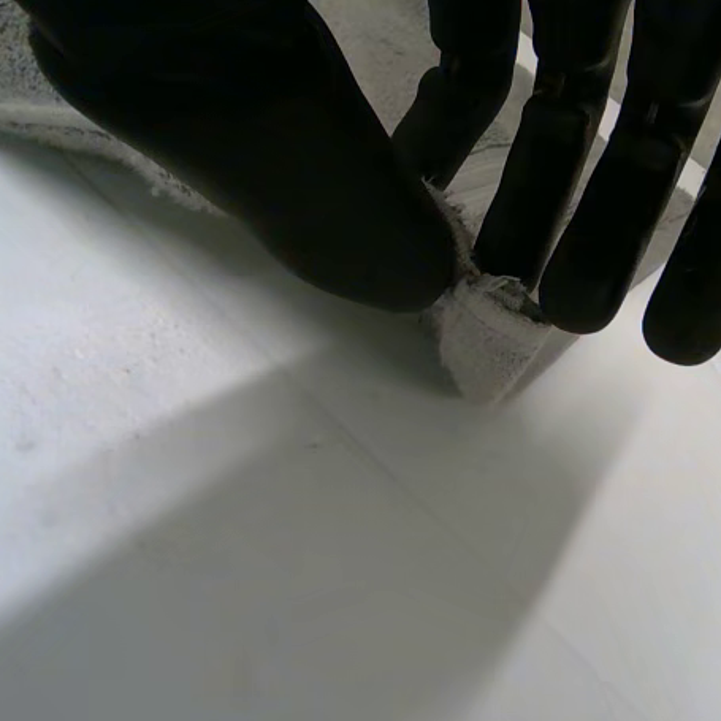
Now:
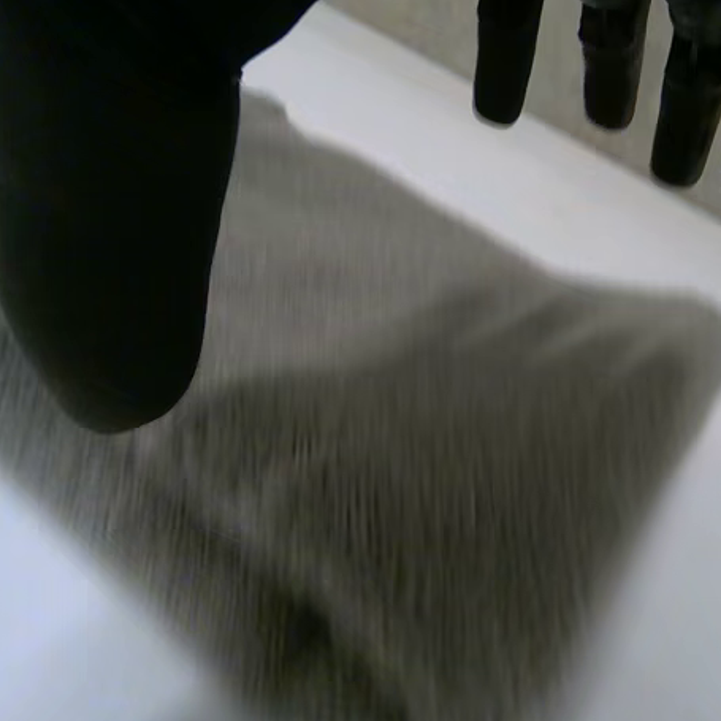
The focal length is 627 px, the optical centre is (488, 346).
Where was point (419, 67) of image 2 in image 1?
out of view
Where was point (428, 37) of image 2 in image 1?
out of view
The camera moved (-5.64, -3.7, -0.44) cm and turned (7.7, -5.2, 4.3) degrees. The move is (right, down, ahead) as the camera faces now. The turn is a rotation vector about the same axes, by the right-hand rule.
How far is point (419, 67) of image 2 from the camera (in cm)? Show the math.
In image 1: out of view, so can't triangulate
Depth by eye ~ 73.0 cm
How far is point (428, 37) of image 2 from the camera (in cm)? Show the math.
In image 1: out of view, so can't triangulate
Depth by eye ~ 76.5 cm
